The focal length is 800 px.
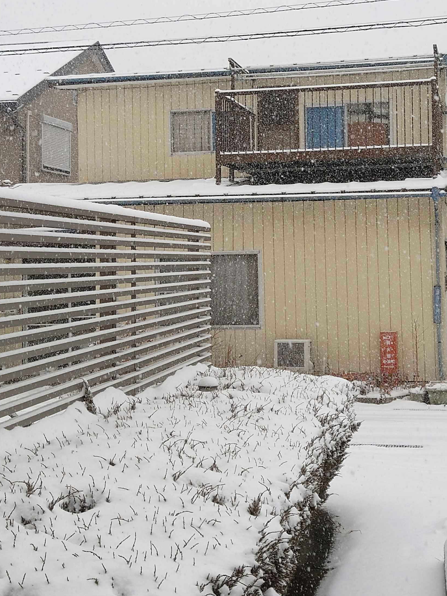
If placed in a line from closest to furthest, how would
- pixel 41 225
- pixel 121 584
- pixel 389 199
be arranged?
pixel 121 584 → pixel 41 225 → pixel 389 199

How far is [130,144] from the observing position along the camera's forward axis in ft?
57.1

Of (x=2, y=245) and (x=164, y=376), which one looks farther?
(x=164, y=376)

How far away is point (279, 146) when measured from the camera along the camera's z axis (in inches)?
661

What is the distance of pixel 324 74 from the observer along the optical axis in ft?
53.8

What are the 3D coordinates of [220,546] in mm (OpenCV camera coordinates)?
(-5, 887, 3010)

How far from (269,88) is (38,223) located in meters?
11.8

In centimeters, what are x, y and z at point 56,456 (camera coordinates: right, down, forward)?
(-79, 74, 399)

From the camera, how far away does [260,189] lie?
14.5 m

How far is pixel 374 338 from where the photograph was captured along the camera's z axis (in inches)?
559

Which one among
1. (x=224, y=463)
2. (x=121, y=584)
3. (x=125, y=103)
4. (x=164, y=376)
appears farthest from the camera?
(x=125, y=103)

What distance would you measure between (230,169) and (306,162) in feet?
6.46

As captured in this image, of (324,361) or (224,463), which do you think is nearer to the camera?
(224,463)

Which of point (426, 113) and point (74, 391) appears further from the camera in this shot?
point (426, 113)

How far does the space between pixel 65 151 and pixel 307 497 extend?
26103 millimetres

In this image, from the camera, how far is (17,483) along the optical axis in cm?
343

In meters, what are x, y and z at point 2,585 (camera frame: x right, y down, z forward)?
(-0.63, 0.82, 2.46)

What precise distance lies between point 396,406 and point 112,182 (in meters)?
8.14

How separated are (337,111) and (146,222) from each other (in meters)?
10.4

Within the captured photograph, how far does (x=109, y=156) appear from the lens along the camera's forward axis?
17551 mm

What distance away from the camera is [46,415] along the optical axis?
4.75 metres

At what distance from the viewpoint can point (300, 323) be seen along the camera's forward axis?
14.7m

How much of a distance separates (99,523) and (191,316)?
4974 mm
